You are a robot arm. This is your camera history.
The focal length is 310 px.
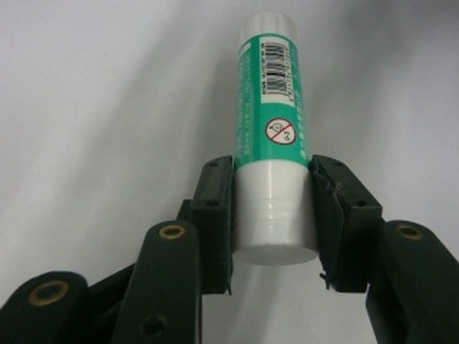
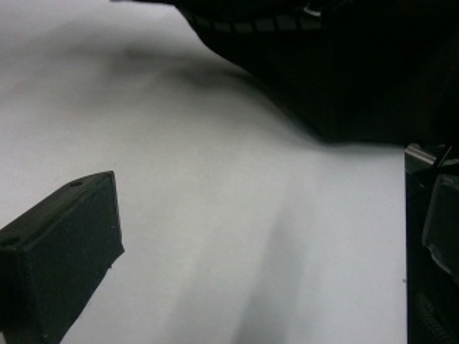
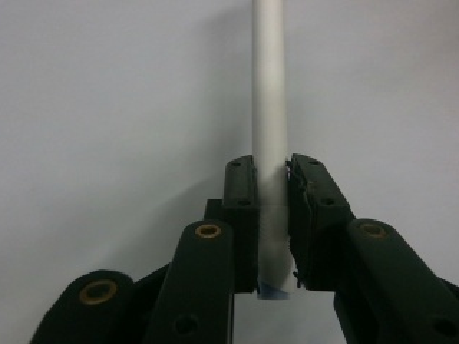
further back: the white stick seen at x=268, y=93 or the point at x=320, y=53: the point at x=320, y=53
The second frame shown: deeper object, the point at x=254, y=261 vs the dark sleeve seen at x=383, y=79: the dark sleeve seen at x=383, y=79
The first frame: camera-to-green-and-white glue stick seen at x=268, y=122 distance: 8.6 centimeters
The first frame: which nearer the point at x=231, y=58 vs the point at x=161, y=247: the point at x=161, y=247
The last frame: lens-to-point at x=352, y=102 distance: 15.5 centimeters
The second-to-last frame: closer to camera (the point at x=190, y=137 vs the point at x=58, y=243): the point at x=58, y=243
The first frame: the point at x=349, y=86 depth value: 18.2 centimeters
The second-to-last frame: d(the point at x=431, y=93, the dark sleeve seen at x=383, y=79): 3.3 centimeters
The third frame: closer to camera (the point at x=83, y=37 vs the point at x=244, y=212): the point at x=244, y=212
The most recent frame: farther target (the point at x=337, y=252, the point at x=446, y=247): the point at x=446, y=247
